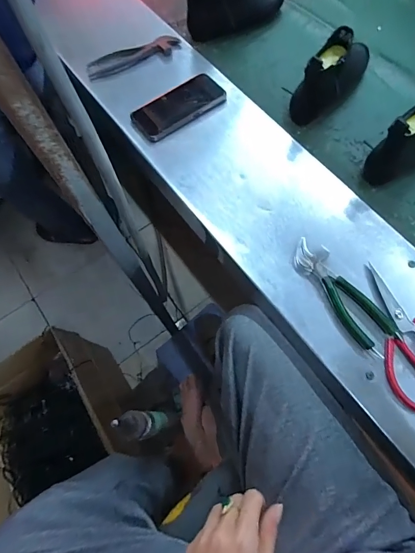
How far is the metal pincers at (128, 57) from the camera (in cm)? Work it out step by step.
Edge pixels: (87, 72), (180, 40)
Physical span ~ 19.9 cm
Span in the image = sqrt((180 - 87)**2 + (72 - 40)**2) = 98 px
Focal length ~ 350 px
Depth = focal length * physical span / span in the image = 350 * 19.9 / 98 = 71.1 cm
